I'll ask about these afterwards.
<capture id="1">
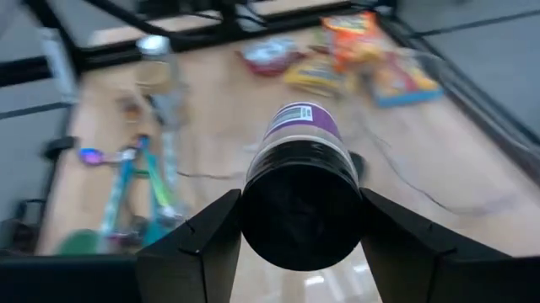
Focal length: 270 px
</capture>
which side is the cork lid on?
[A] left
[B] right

A

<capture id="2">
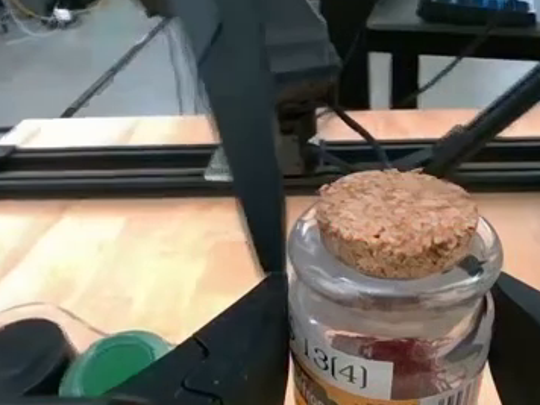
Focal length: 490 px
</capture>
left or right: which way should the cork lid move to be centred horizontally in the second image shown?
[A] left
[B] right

A

